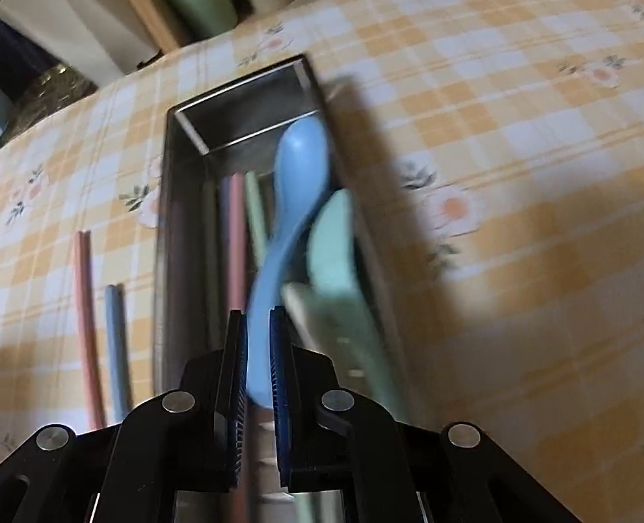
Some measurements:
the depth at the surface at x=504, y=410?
About 14.2 centimeters from the camera.

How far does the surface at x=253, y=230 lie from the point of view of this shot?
About 20.9 centimeters from the camera.

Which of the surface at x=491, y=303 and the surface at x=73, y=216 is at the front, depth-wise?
It looks like the surface at x=491, y=303 is nearer.

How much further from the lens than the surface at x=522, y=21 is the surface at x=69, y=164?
About 5.5 centimeters further away.

